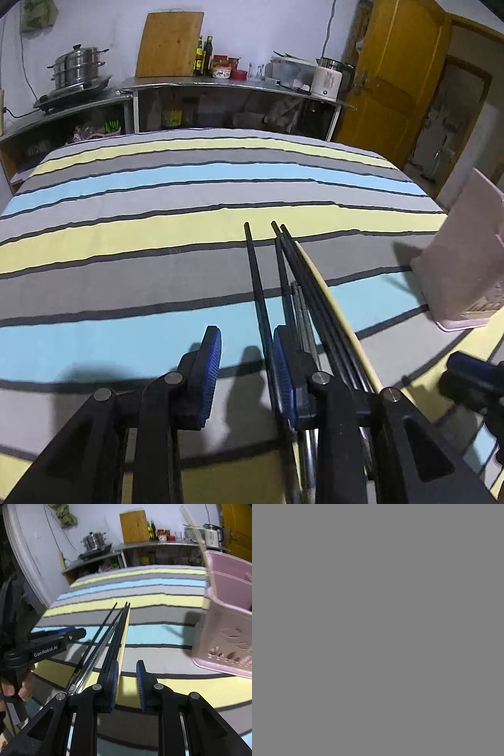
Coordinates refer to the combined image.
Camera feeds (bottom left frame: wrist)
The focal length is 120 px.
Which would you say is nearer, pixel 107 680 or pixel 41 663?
pixel 107 680

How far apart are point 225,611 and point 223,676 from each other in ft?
0.365

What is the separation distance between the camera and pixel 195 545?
728 mm

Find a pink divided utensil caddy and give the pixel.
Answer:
(243, 643)

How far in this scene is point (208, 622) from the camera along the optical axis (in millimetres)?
105

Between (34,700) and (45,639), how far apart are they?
0.168 meters

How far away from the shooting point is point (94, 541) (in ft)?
3.276

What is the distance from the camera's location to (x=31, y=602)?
1.586 m

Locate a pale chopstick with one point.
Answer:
[198,539]

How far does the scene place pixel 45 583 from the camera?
0.987 meters

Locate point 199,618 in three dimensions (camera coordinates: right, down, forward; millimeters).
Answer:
(147, -24, 207)

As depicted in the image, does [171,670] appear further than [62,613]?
No

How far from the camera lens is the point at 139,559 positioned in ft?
4.112

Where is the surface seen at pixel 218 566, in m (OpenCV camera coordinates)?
(0.131, -0.092, 0.113)

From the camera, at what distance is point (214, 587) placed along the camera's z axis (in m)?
0.094

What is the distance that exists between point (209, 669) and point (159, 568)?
1.335 feet

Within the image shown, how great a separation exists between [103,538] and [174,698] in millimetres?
1457

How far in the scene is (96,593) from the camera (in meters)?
0.376

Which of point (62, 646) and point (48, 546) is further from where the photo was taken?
point (48, 546)
